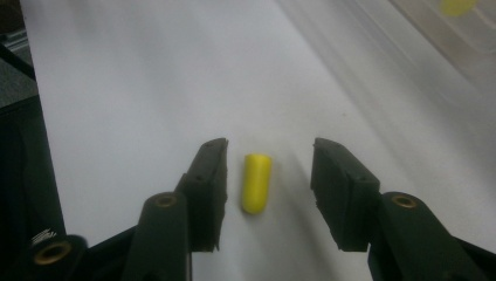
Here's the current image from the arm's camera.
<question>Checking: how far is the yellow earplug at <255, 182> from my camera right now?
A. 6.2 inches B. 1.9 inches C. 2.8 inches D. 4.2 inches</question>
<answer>D</answer>
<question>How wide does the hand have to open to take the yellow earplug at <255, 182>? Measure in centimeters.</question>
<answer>1.1 centimeters</answer>
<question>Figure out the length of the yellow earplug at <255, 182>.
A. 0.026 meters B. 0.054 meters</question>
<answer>A</answer>
